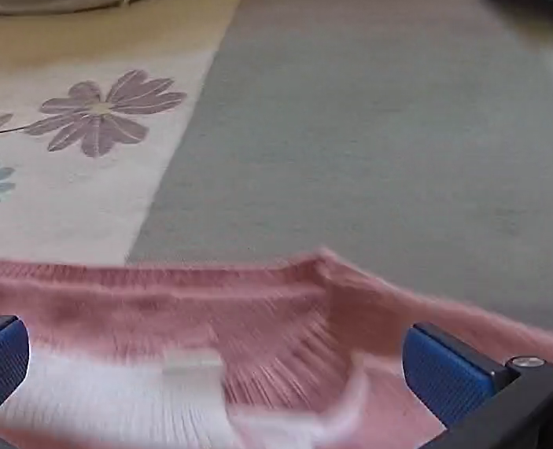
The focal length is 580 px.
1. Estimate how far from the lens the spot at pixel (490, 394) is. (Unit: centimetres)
About 10cm.
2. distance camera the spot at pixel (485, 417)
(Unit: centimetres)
Depth: 8cm.
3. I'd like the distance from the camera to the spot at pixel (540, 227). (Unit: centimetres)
Looks like 26cm.
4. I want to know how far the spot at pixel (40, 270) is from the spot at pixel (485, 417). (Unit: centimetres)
24cm
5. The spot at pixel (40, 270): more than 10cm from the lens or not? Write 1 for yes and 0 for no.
1
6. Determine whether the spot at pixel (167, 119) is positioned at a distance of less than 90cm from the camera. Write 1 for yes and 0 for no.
1
